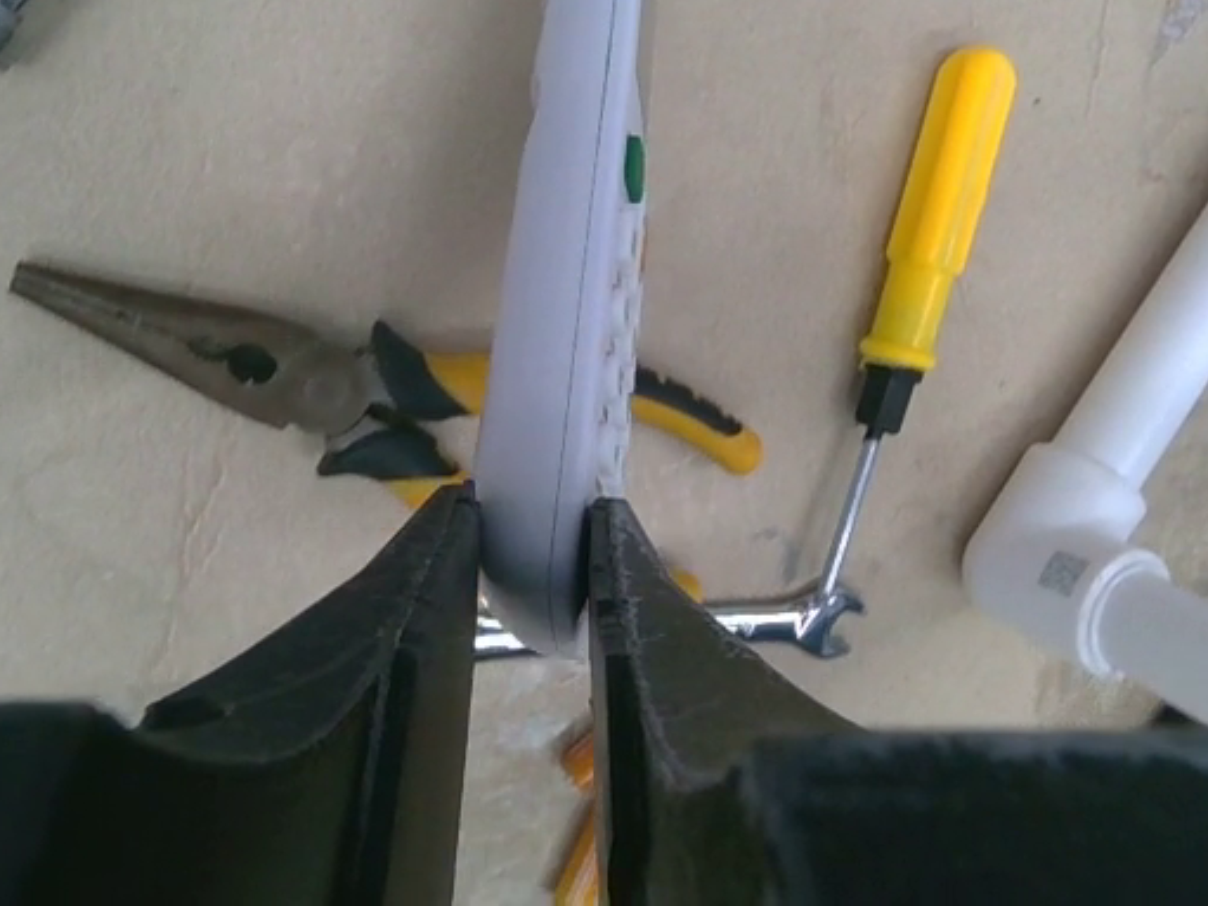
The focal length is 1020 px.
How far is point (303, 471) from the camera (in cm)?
21.7
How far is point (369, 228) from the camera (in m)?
0.214
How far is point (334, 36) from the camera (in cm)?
20.5
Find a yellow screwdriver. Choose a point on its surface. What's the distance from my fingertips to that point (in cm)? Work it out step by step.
Where the fingertips would meet: pixel (535, 514), depth ≈ 14.8 cm
Yellow screwdriver: pixel (968, 112), depth ≈ 24.7 cm
Ahead = object depth - fingertip depth = 24.7 - 14.8 = 9.9 cm
Right of the fingertips ≈ 10.0 cm
Down from the fingertips ≈ -8.1 cm
Total distance = √(ahead² + right² + down²) = √(9.9² + 10.0² + (-8.1)²) = 16.2 cm
